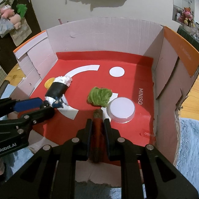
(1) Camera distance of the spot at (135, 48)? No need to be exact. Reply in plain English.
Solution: Its depth is about 6 in.
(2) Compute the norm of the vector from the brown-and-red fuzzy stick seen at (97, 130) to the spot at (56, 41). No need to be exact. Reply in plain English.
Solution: ~9 in
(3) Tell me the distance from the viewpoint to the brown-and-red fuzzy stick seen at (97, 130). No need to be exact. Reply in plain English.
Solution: I'd estimate 4 in.
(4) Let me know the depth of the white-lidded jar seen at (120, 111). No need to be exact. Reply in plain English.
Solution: It's 5 in away.
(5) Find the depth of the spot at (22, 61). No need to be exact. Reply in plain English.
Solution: It's roughly 6 in from the lens.
